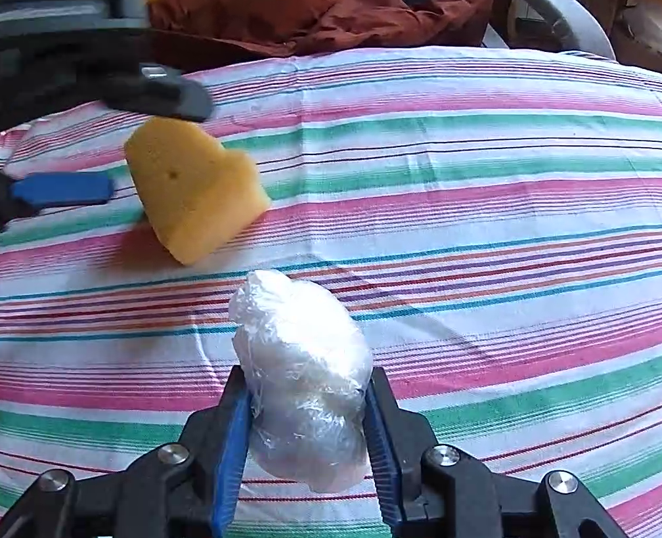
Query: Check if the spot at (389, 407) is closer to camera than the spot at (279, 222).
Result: Yes.
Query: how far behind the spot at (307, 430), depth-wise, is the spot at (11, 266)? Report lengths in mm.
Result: Depth-wise, the spot at (11, 266) exceeds the spot at (307, 430) by 119 mm.
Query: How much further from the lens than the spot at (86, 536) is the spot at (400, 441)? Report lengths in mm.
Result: Along the optical axis, the spot at (400, 441) lies beyond the spot at (86, 536) by 28 mm.
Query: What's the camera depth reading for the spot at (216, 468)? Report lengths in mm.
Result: The distance from the camera to the spot at (216, 468) is 74 mm.
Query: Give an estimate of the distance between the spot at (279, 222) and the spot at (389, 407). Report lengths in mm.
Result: A straight line from the spot at (279, 222) to the spot at (389, 407) would be 140 mm long.
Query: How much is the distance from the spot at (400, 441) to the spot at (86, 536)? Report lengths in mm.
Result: The actual distance between the spot at (400, 441) and the spot at (86, 536) is close to 72 mm.
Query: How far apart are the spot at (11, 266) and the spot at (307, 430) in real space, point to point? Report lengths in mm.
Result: Measured point to point, the spot at (11, 266) and the spot at (307, 430) are 253 mm apart.
